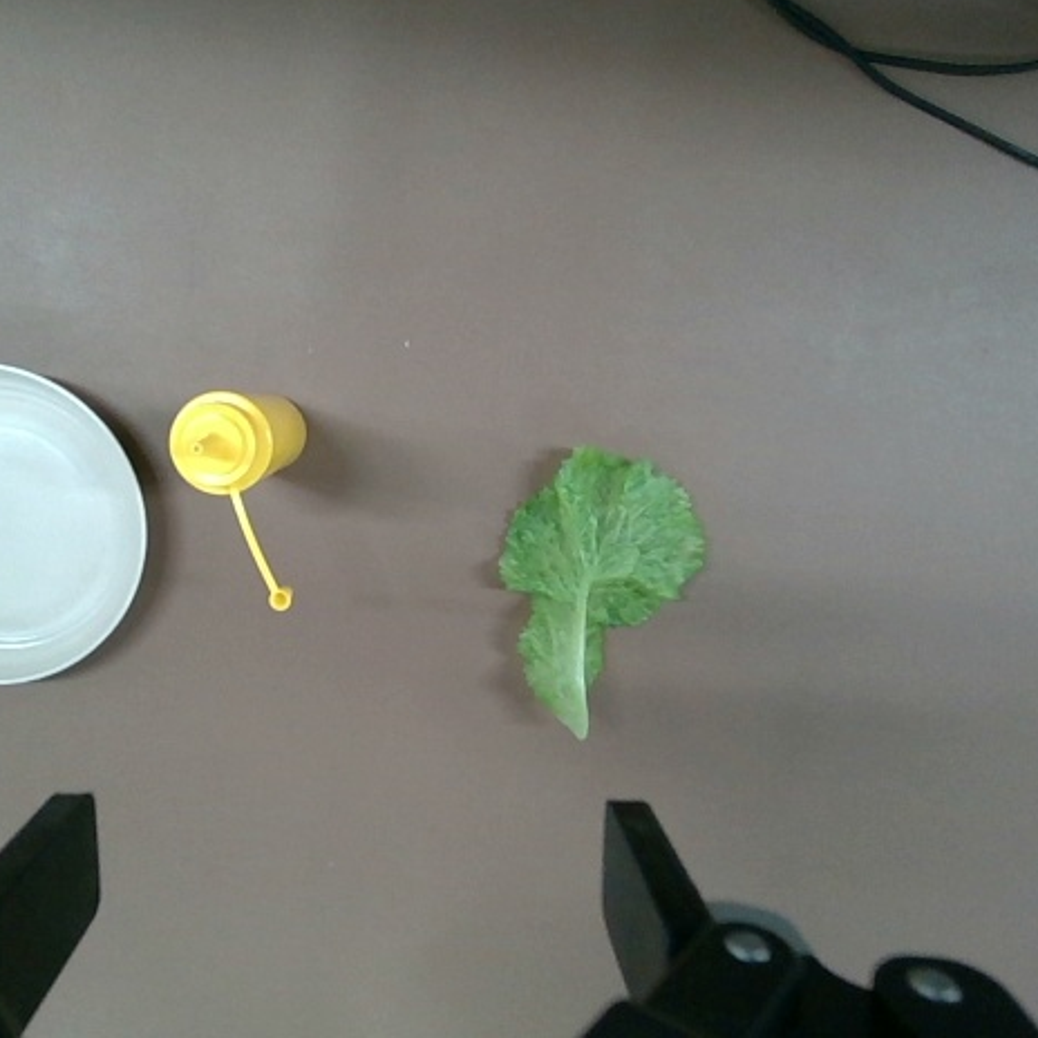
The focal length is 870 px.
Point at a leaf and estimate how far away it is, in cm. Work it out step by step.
Position in the image: (605, 544)
Endpoints: (524, 662), (655, 470)
Size in the image = √((655 − 524)² + (662 − 470)²) = 232 px
Actual size ≈ 14.3 cm
Distance = focal length × actual size ÷ size in the image = 870 × 14.3 ÷ 232 = 53.6 cm
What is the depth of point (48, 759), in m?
0.57
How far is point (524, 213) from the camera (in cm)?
52.0
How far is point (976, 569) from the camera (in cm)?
54.5
